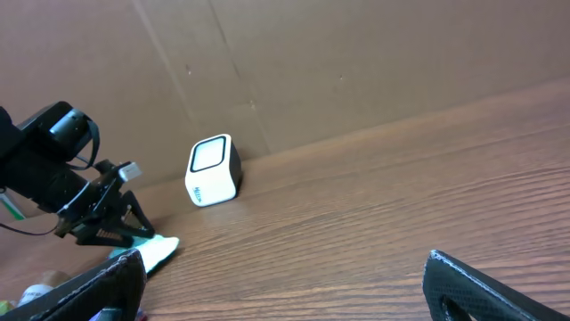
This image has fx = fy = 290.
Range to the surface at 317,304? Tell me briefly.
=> The surface at 317,304 appears at a camera distance of 286 mm.
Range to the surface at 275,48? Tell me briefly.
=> The surface at 275,48 appears at a camera distance of 558 mm.
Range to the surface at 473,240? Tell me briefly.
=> The surface at 473,240 appears at a camera distance of 289 mm.
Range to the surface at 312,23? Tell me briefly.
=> The surface at 312,23 appears at a camera distance of 529 mm.
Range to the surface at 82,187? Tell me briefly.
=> The surface at 82,187 appears at a camera distance of 385 mm.
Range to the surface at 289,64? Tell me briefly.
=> The surface at 289,64 appears at a camera distance of 569 mm.
